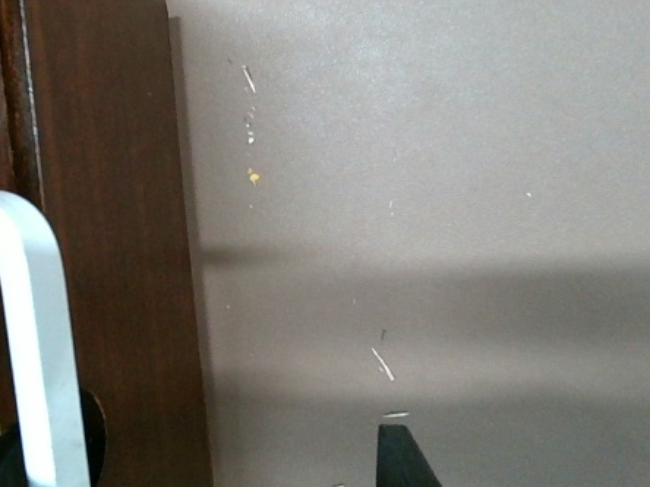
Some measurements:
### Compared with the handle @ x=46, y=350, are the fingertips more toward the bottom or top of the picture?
The fingertips are closer to the bottom edge than the handle @ x=46, y=350.

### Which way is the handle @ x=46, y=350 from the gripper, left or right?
I'm going with left.

